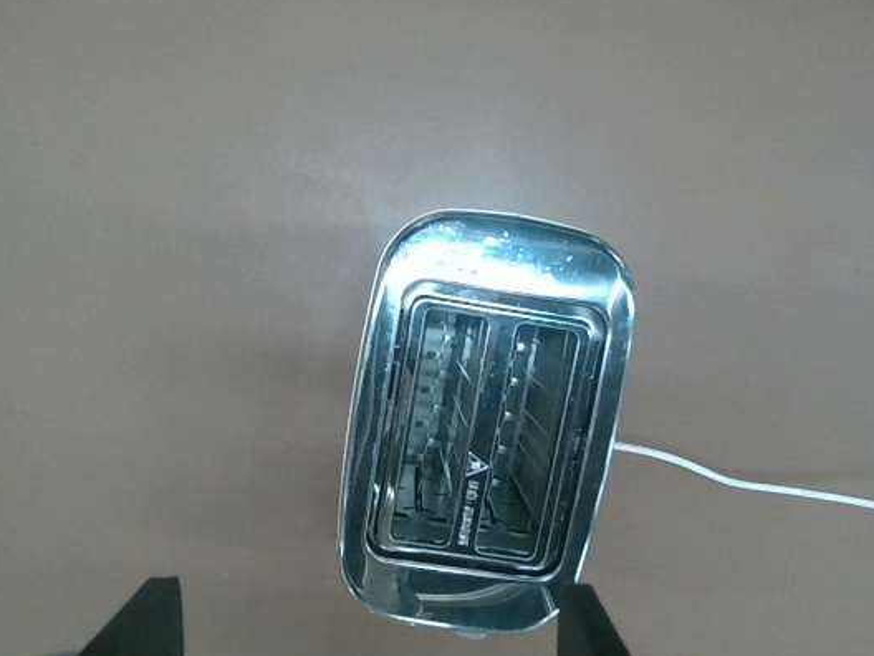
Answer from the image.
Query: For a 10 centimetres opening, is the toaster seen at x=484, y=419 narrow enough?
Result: no
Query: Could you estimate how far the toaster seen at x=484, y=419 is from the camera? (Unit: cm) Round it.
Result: 37 centimetres
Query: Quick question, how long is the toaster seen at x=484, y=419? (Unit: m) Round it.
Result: 0.25 metres
